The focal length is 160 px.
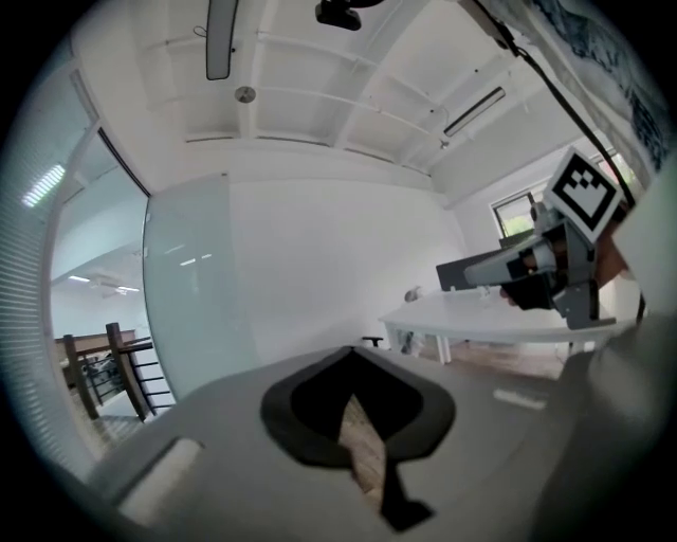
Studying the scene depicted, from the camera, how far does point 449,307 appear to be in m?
0.82

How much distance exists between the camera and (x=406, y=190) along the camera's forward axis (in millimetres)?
2667

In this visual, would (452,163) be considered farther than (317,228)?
Yes

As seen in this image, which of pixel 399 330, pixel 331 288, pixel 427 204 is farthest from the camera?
pixel 427 204

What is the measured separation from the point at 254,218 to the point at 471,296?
191.2 cm

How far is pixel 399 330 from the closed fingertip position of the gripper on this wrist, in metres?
1.23

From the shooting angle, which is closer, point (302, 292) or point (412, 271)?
point (302, 292)

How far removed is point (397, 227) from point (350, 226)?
801 millimetres

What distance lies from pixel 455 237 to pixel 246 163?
404.1 centimetres

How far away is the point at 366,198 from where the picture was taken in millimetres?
2145

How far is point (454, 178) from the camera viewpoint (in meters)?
3.05

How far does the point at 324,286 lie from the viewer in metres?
1.58

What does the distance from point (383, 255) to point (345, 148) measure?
2.07 m

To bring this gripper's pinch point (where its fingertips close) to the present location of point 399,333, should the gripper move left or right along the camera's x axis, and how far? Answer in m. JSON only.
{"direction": "right", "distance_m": 0.429}

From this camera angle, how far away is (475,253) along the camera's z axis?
10.215ft

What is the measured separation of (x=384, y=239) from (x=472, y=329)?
1710mm

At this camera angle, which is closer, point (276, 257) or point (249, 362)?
point (249, 362)

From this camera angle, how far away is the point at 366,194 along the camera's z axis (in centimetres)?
217.1

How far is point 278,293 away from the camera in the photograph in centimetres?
138.7

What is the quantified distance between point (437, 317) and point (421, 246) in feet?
6.31

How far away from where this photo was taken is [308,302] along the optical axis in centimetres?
148.0

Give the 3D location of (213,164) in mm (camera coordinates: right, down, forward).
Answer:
(-1654, -1316, 1465)

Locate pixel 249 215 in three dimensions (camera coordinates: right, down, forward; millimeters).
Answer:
(-953, -534, 1423)

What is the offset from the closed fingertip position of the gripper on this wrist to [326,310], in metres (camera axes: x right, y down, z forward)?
(-0.180, 0.364, 1.422)

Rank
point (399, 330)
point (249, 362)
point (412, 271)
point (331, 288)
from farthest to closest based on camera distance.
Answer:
point (412, 271)
point (331, 288)
point (399, 330)
point (249, 362)

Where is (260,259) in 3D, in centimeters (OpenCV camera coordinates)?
(-77.4, -8.0, 138.5)

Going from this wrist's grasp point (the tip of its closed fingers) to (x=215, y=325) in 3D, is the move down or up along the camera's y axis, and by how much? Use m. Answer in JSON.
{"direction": "down", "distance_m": 0.322}
